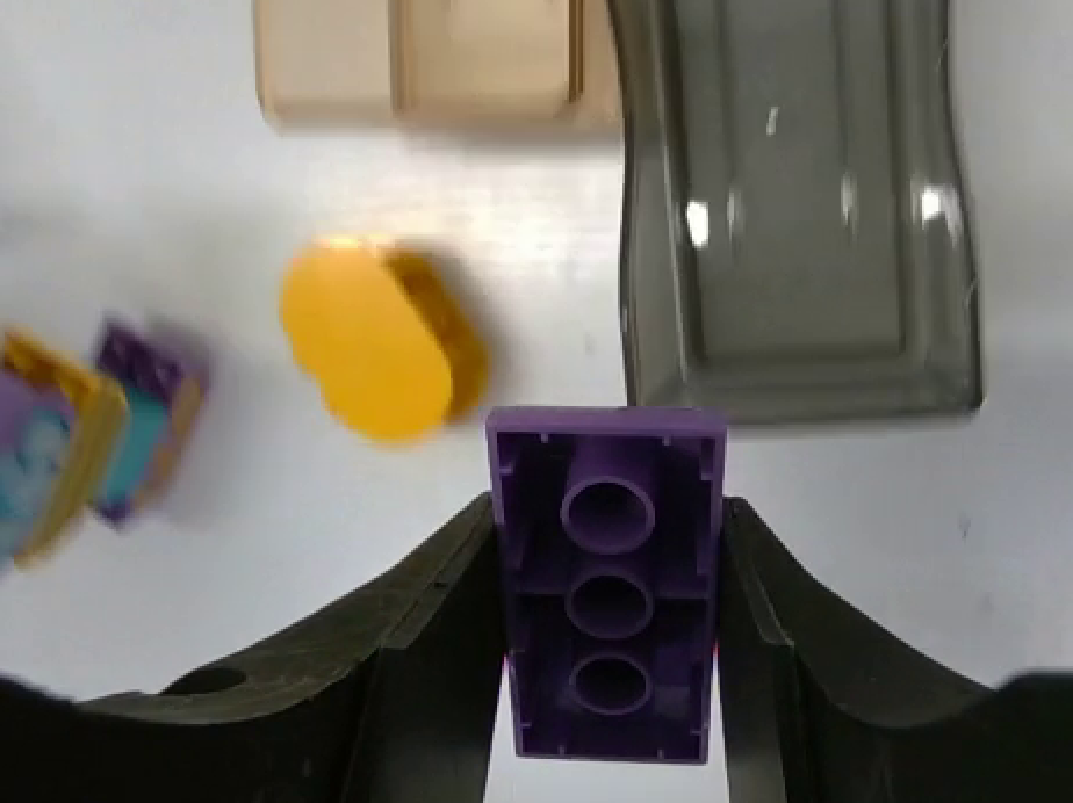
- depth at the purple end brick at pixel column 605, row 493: 13.0 centimeters
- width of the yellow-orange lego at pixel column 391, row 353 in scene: 4.6 centimeters
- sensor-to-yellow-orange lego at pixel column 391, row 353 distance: 25.5 centimeters
